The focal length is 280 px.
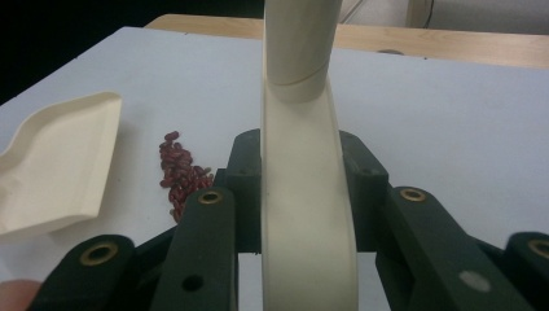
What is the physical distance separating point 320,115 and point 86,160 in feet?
0.908

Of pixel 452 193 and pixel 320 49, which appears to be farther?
pixel 452 193

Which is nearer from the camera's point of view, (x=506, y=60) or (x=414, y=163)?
(x=414, y=163)

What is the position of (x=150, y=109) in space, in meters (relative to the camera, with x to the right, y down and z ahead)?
(-0.165, -0.061, 0.376)

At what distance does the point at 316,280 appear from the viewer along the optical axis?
0.071 meters

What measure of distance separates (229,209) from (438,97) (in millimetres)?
284

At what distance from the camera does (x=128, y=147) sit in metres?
0.333

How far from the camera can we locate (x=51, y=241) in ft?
0.871

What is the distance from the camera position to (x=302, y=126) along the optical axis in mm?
94

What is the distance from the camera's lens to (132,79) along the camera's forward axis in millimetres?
443

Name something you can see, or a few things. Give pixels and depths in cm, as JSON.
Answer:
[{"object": "brush", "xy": [304, 161], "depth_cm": 8.7}, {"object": "dustpan", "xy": [58, 175], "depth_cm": 27.5}, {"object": "beans", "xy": [180, 175], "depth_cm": 28.1}]

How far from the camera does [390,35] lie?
40.8 centimetres

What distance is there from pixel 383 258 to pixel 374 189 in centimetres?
1.9

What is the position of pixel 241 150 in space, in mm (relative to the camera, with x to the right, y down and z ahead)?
(-11, -1, 94)

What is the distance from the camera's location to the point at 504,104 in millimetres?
258

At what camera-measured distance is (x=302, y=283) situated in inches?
2.78

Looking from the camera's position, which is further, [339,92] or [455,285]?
[339,92]

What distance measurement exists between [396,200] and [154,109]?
36.4 cm
